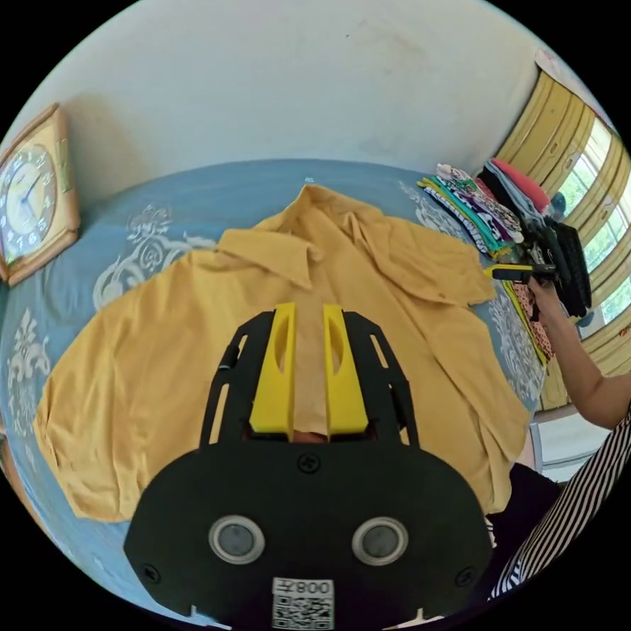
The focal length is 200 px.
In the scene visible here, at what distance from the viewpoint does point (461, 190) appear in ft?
1.795

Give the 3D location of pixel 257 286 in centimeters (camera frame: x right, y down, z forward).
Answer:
(-8.5, -4.2, 28.1)

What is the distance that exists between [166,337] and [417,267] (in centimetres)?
47.6

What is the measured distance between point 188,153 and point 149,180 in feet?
0.447

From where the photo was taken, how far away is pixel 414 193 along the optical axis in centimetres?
63.2

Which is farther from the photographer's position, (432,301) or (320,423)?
(432,301)

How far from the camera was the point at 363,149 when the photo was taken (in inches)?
23.62

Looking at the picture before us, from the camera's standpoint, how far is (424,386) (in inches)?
11.35

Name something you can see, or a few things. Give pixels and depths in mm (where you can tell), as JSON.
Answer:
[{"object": "pale wall", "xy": [264, 73]}, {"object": "framed clock", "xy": [26, 193]}, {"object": "yellow shirt", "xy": [179, 335], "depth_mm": 228}, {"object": "blue bedsheet", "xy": [200, 193], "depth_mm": 368}]

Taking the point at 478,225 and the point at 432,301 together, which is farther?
the point at 478,225

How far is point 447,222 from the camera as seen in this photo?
1.971 feet

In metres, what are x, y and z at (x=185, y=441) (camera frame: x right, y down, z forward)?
(-0.154, 0.151, 0.179)

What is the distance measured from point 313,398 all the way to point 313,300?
5.46 inches

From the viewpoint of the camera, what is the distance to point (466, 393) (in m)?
0.297

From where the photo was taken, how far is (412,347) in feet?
1.028

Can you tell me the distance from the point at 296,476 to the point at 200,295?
275mm

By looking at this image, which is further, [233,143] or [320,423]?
[233,143]

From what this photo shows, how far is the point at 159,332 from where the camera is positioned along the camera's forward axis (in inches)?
8.69
